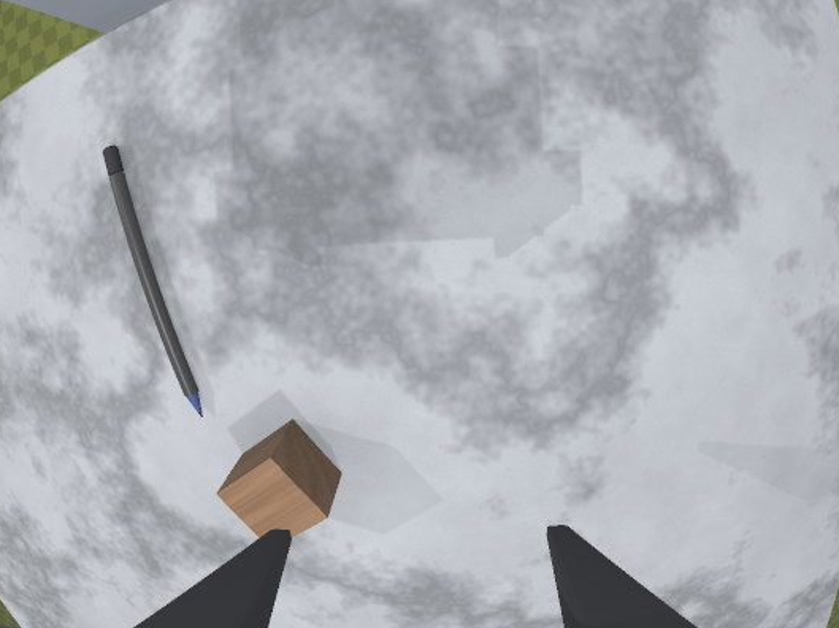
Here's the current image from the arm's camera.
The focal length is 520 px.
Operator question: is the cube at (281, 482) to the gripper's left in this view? yes
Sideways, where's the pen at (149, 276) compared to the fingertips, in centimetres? It's 12.4 cm left.
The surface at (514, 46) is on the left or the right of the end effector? My answer: right.
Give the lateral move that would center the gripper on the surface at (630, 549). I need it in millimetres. 109 mm right.
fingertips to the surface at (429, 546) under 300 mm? yes
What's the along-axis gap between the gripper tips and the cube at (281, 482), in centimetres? Still 7.1 cm.
